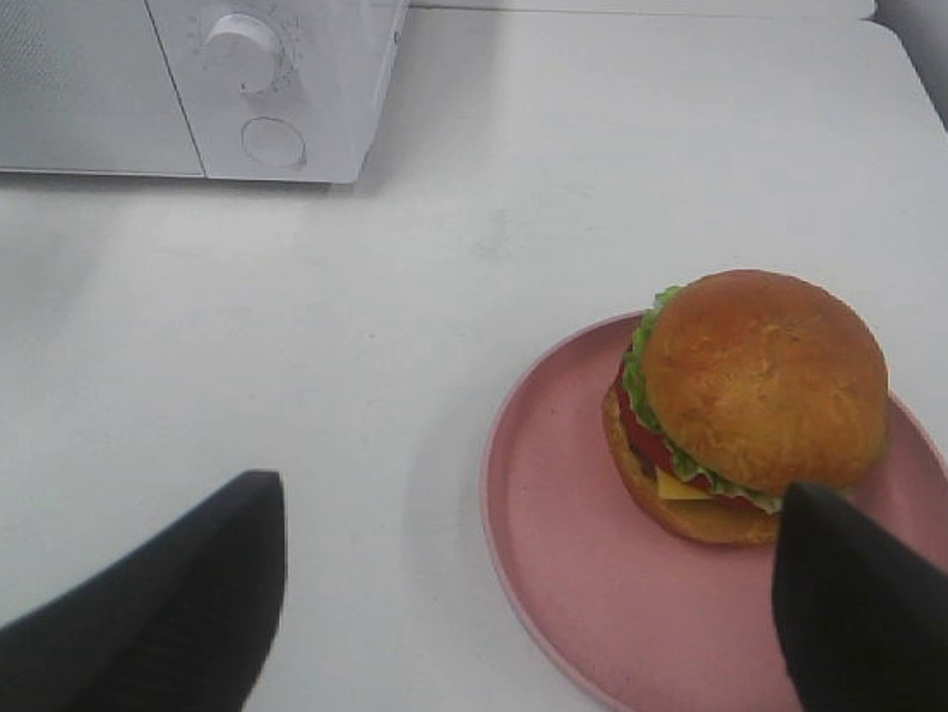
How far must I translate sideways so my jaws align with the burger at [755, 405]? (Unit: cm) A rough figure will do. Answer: right 8cm
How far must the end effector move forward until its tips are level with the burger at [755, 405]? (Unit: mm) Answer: 177mm
